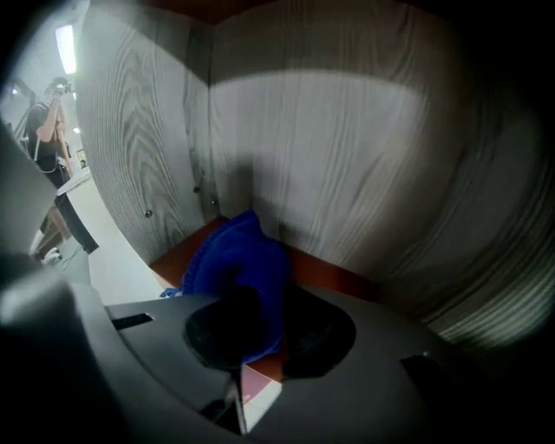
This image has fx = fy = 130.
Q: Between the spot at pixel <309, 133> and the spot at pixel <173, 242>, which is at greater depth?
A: spot at pixel <173, 242>
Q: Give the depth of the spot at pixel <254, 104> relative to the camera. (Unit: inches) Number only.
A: 3.7
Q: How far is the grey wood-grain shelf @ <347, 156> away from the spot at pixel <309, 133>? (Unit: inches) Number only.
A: 1.4
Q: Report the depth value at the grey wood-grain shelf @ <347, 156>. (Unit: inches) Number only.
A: 3.4
